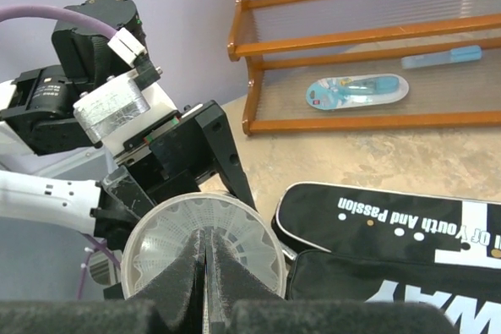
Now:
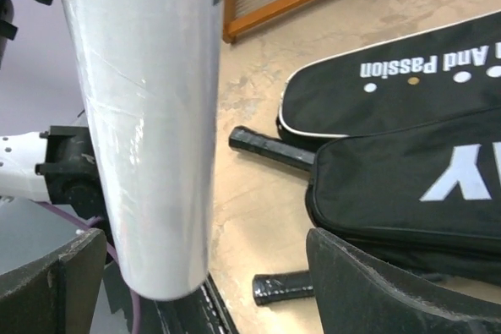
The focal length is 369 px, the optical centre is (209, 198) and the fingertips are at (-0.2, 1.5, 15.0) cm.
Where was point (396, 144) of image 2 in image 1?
[350, 266]
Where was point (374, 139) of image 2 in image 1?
[337, 258]
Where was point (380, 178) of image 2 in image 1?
[334, 286]
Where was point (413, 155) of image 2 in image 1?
[358, 277]
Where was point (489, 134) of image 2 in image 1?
[405, 278]
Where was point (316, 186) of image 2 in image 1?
[293, 279]
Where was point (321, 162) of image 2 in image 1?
[300, 263]
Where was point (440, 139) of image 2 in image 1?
[377, 271]
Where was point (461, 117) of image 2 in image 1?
[392, 262]
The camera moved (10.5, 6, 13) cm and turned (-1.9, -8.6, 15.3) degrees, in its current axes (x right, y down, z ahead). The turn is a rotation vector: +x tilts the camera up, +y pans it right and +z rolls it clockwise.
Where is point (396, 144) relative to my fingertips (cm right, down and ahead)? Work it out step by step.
Match in image 1: (350, 266)
Lens distortion: small
Corrected for the turn = (350, 266) rotated by (1.9, 8.6, -15.3) degrees = (429, 208)
Disparity in y = 208 - 144 = 64 px
Pixels from centre = 208 - 198 = 10 px
Depth = (focal length * move down - pixels from centre * move ahead) / disparity = (369 * 6 - 10 * 13) / 64 = (2214 - 130) / 64 = 2084 / 64 = 32.6 cm
Right of the camera = (x - centre x) * depth / focal length = (396 - 209) * 32.6 / 369 = 16.5 cm
Down from the camera = (y - centre y) * depth / focal length = (144 - 198) * 32.6 / 369 = -4.8 cm
From the fingertips = (right, down, depth) - fingertips = (16.5, -4.8, 32.6) - (-0.2, 1.5, 15.0) = (16.7, -6.3, 17.6) cm
If I closed now, would that point be between the fingertips? no
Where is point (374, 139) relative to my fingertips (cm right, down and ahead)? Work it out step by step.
Match in image 1: (337, 258)
Lens distortion: small
Corrected for the turn = (337, 258) rotated by (1.9, 8.6, -15.3) degrees = (413, 203)
Disparity in y = 203 - 139 = 64 px
Pixels from centre = 203 - 198 = 5 px
Depth = (focal length * move down - pixels from centre * move ahead) / disparity = (369 * 6 - 5 * 13) / 64 = (2214 - 65) / 64 = 2149 / 64 = 33.6 cm
Right of the camera: about 15.2 cm
Down from the camera: about -5.3 cm
From the fingertips = (right, down, depth) - fingertips = (15.2, -5.3, 33.6) - (-0.2, 1.5, 15.0) = (15.4, -6.8, 18.6) cm
If I closed now, would that point be between the fingertips? no
